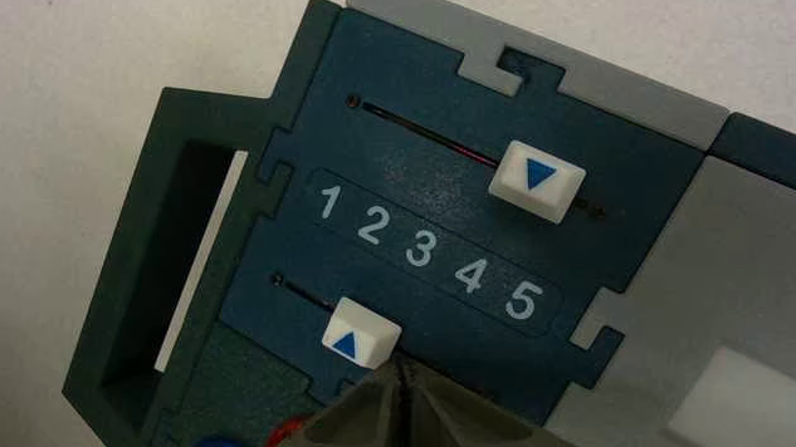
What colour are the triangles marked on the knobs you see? Blue
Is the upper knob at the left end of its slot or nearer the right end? Nearer the right end
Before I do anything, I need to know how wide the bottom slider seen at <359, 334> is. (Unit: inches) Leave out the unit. 0.7
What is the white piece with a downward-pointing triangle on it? It is a slider knob that sits on a slot in the panel.
